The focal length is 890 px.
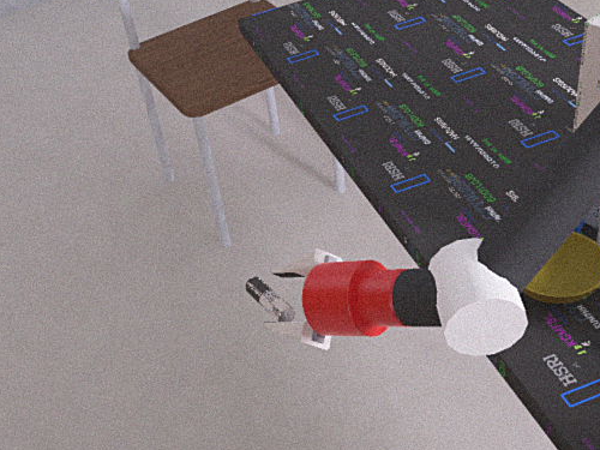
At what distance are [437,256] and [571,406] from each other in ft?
1.038

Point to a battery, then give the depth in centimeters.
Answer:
(270, 300), 93.7 centimeters

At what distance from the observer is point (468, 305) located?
729 millimetres

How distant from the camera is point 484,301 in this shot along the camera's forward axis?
728mm

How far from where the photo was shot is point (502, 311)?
0.737 metres

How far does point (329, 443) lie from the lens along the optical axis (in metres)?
1.926

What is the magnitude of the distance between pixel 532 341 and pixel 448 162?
0.366 meters

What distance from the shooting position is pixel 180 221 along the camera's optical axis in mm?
2564

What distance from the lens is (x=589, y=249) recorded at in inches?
44.45

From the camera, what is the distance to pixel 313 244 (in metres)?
2.424

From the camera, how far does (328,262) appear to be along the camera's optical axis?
2.958ft

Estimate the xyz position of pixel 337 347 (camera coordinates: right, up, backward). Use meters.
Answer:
(0.090, -0.294, -2.133)

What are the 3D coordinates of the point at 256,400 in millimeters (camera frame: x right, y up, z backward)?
(-101, -404, -2037)
